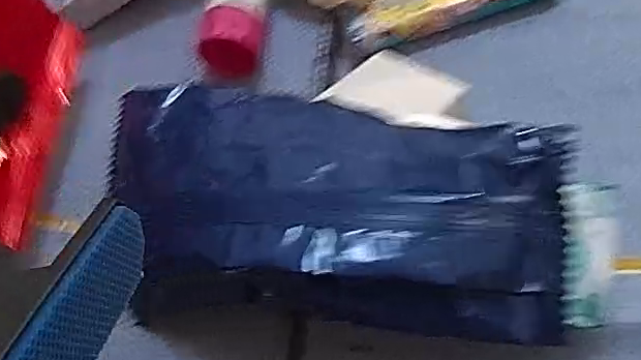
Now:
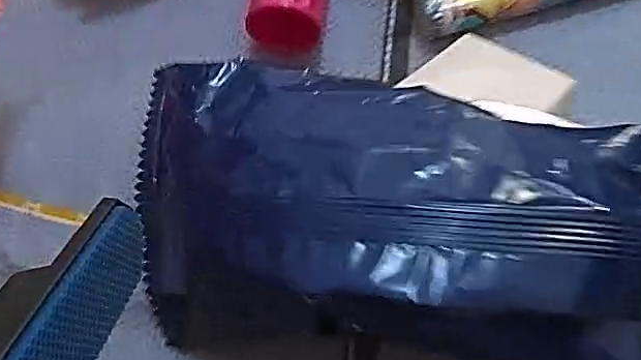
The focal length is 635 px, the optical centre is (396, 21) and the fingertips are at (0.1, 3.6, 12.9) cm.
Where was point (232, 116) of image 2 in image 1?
[178, 131]
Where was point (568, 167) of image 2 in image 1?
[451, 162]
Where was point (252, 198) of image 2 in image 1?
[196, 198]
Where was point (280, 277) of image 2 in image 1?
[219, 264]
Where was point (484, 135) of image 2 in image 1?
[380, 137]
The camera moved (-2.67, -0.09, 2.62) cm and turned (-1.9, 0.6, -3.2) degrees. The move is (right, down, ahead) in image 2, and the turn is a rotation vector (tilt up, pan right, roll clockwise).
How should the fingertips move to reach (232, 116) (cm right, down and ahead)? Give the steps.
Same point in image 1: (178, 131)
Lens distortion: too large to triangulate
Depth ≈ 14.2 cm
Right of the camera ≈ -3.8 cm
Down from the camera ≈ 2.2 cm
Offset = (right, down, depth) − fingertips = (-3.8, 2.2, 14.2) − (0.1, 3.6, 12.9) = (-3.9, -1.4, 1.3) cm
Is that point where the fingertips would close? no
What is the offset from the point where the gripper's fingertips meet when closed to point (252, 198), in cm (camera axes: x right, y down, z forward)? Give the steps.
Same point in image 1: (196, 198)
Lens distortion: too large to triangulate
Depth ≈ 12.5 cm
Right of the camera ≈ -3.0 cm
Down from the camera ≈ 3.6 cm
Offset = (right, down, depth) − fingertips = (-3.0, 3.6, 12.5) − (0.1, 3.6, 12.9) = (-3.1, 0.0, -0.4) cm
Is that point where the fingertips would close? maybe
